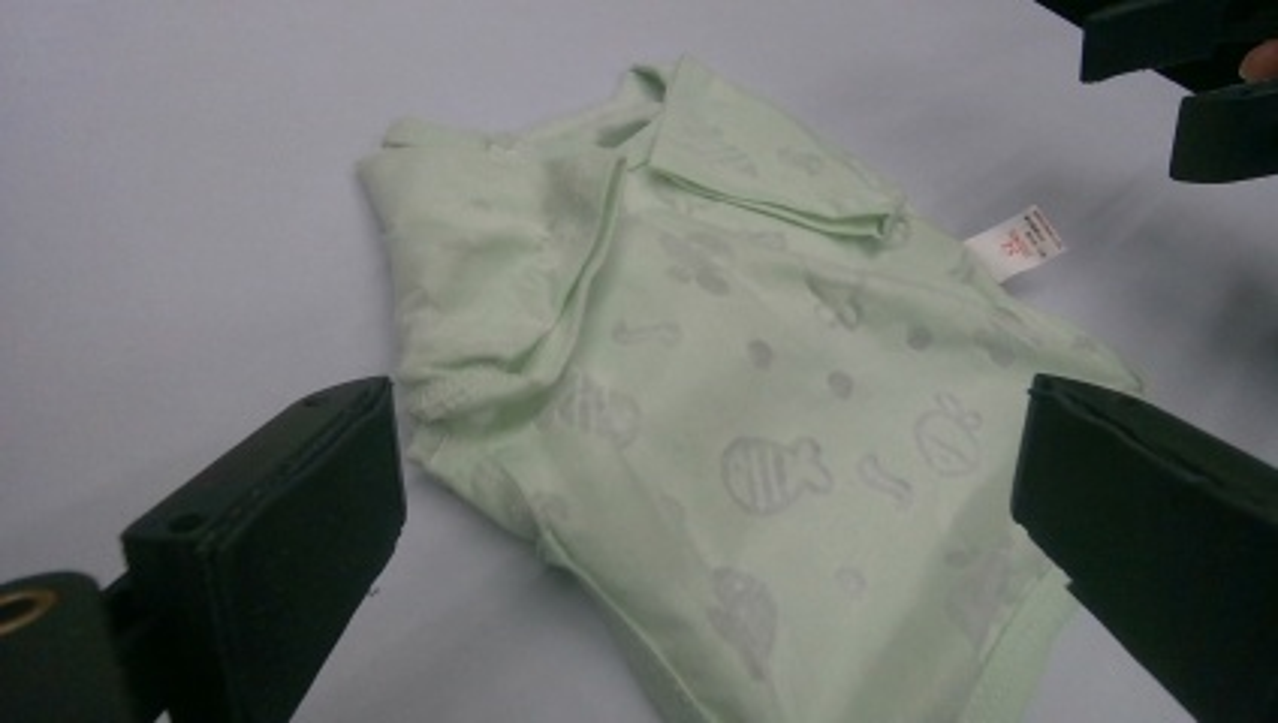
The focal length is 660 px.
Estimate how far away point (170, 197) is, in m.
0.189
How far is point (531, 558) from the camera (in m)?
0.149
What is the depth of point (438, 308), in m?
0.169
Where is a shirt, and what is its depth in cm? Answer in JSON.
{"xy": [724, 375], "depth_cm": 19.2}
